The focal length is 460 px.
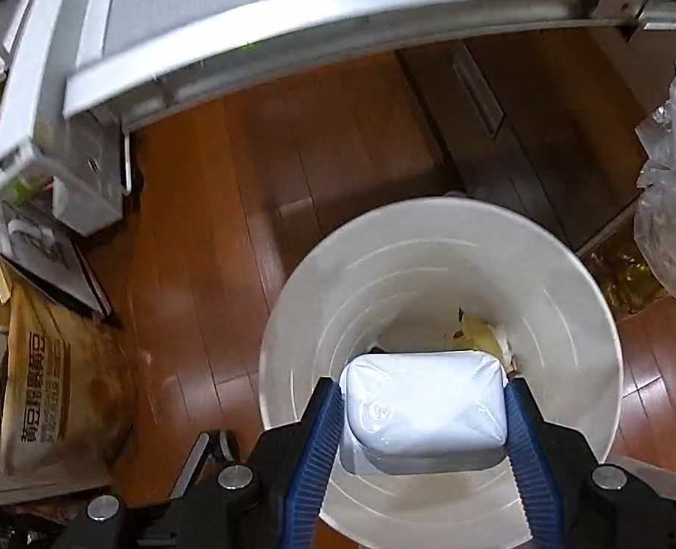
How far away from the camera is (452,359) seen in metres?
0.115

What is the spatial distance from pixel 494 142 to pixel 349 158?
14.56 inches

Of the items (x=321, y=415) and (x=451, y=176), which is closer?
(x=321, y=415)

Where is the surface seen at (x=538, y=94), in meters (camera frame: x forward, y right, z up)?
(0.459, 0.224, 0.212)

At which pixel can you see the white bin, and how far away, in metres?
[305,320], 0.365 metres

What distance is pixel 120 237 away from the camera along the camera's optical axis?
2.996 ft

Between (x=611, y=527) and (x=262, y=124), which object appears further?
(x=262, y=124)

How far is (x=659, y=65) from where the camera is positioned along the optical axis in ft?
0.854

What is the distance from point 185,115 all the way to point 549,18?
1001 mm

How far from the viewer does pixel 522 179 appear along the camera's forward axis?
22.68 inches

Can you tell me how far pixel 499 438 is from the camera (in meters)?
0.103

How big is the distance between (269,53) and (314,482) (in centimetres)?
13.4

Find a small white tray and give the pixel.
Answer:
[424, 420]

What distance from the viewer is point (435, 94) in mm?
801

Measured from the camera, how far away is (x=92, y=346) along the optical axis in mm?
686

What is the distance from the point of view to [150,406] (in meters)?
0.805

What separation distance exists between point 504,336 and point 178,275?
0.657 metres

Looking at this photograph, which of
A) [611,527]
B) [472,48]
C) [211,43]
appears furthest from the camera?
[472,48]

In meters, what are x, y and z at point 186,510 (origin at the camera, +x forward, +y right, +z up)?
(0.068, -0.028, -0.040)
